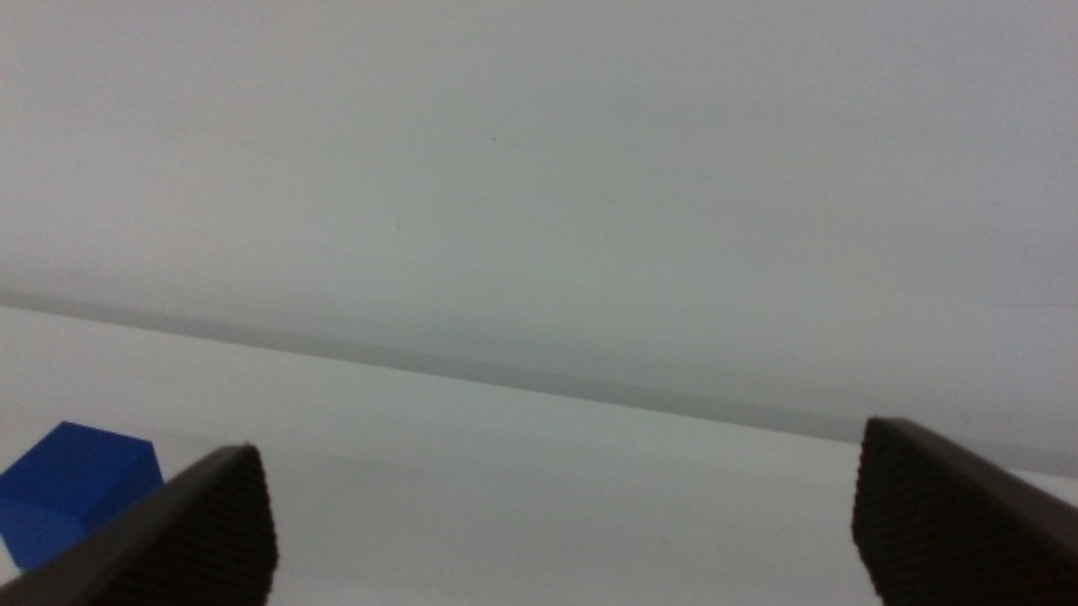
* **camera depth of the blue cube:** 35.9 cm.
